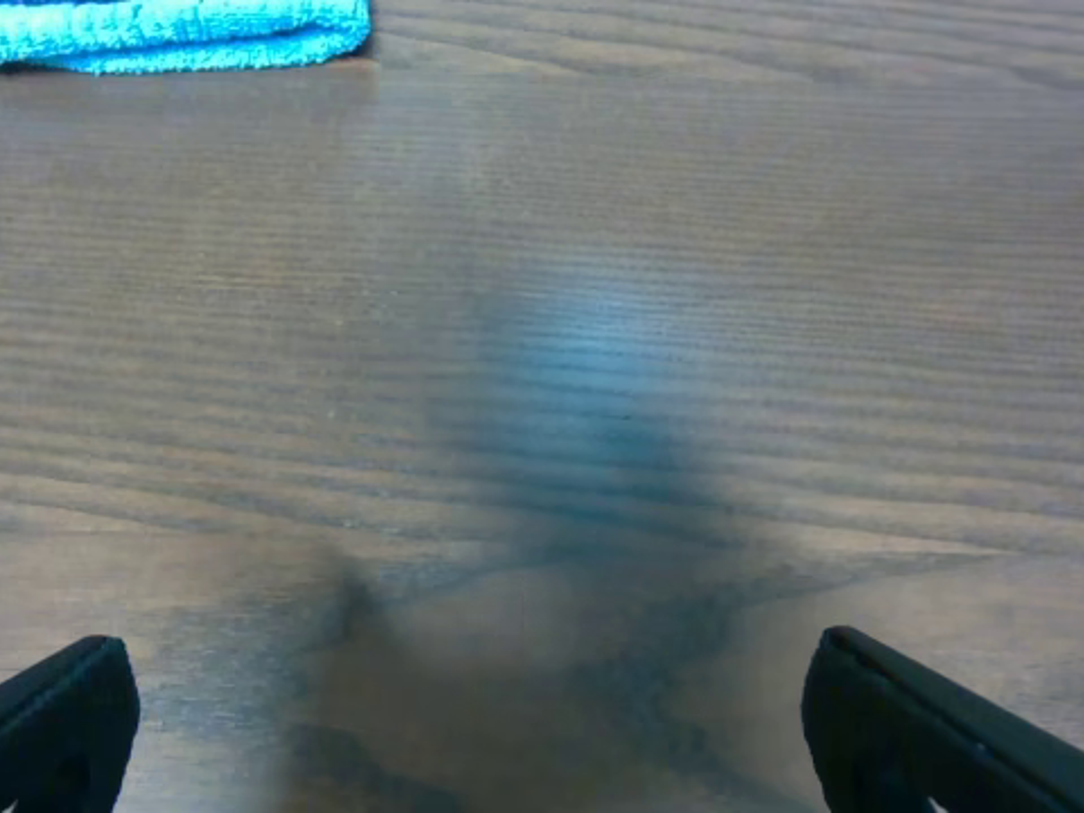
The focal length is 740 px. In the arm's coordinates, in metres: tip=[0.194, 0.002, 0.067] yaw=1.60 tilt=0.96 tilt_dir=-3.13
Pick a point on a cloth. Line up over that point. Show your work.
Cloth: at (93, 35)
Spot straight below the gripper: (442, 728)
Error right in the image ≈ -0.125 m
Error up in the image ≈ 0.218 m
Image right, in the arm's axes = (cos(yaw), sin(yaw)) = (cos(1.60), sin(1.60)) = (-0.029, 1.000)
Image up, in the arm's axes = (-sin(yaw), cos(yaw)) = (-1.000, -0.029)
Move = error right · image right + error up · image up = -0.125 · (-0.029, 1.000) + 0.218 · (-1.000, -0.029) = (-0.214, -0.131) m
New position = tip + move = (0.194, 0.002) + (-0.214, -0.131) = (-0.020, -0.129) m
Length of the move = √((-0.214)² + (-0.131)²) = 0.251 m
Lined up before moving (within 0.02 m)? 0.251 ≥ 0.02, so no
